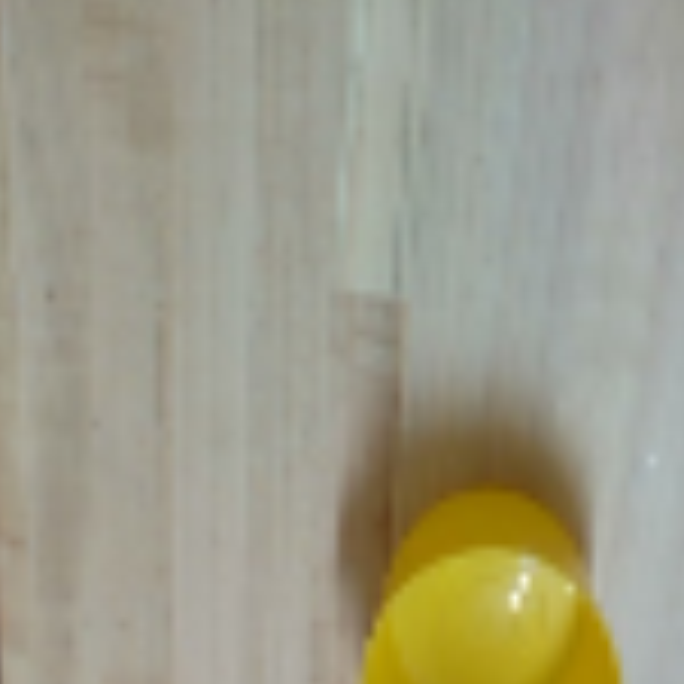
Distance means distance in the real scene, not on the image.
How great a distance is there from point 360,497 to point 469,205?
0.385 feet

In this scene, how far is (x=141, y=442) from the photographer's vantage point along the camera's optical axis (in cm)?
50.1

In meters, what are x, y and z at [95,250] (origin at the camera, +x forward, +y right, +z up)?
(0.465, -0.100, 0.028)

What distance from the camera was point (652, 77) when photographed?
0.407 m

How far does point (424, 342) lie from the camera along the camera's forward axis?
0.463 metres

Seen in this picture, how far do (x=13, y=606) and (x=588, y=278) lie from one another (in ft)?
0.974

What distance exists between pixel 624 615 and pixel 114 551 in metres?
0.232

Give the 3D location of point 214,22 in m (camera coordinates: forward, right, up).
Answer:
(0.419, -0.048, 0.089)

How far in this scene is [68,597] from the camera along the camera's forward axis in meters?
0.542

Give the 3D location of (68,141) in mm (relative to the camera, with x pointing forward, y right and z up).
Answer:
(447, -107, 59)

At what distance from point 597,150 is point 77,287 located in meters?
0.216

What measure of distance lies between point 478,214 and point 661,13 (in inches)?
3.50

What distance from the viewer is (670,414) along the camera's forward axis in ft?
1.514

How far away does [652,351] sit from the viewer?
451 millimetres

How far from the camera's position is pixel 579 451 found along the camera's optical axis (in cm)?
47.3

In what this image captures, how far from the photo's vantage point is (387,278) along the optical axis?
453 mm

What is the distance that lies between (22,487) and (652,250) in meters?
0.288

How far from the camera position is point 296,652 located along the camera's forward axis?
1.768ft
